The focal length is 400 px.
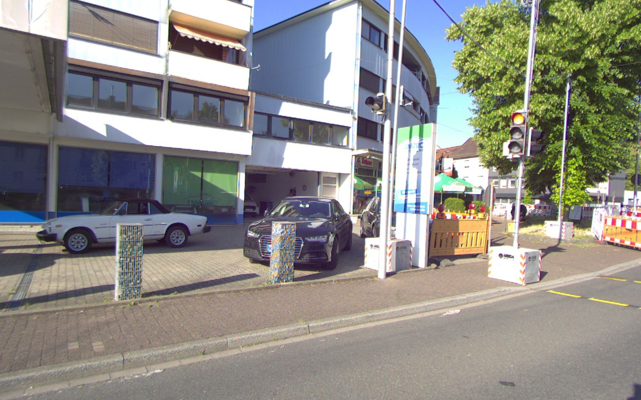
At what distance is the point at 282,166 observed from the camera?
2252 centimetres

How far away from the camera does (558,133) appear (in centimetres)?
1739

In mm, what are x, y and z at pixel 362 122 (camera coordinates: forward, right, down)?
(22641, 2348, -4218)

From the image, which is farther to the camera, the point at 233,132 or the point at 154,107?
the point at 233,132

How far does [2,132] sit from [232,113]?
882 centimetres

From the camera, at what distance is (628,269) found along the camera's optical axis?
9.72m

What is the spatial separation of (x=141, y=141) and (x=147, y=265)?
928 centimetres

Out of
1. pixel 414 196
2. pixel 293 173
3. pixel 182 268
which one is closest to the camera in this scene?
pixel 182 268

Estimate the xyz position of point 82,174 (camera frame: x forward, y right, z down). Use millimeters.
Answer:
(14697, -8990, -933)

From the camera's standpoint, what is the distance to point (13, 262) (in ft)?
24.5

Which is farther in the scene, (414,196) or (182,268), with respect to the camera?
(414,196)

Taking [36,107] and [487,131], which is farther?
[487,131]

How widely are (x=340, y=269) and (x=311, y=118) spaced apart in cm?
1358

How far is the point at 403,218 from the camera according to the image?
9138mm

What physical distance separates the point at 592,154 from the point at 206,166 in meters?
16.3

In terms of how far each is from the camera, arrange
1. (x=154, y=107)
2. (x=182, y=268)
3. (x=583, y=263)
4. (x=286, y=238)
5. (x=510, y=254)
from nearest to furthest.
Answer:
(x=286, y=238), (x=182, y=268), (x=510, y=254), (x=583, y=263), (x=154, y=107)

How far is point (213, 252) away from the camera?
9.29 meters

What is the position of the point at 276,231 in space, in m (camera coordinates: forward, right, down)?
(6.42, -0.72, 0.49)

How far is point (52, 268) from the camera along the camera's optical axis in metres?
6.99

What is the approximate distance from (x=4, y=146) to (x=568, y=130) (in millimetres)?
21386

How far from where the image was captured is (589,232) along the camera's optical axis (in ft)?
55.7

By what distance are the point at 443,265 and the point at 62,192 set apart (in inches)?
532

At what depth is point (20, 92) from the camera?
11.0 m
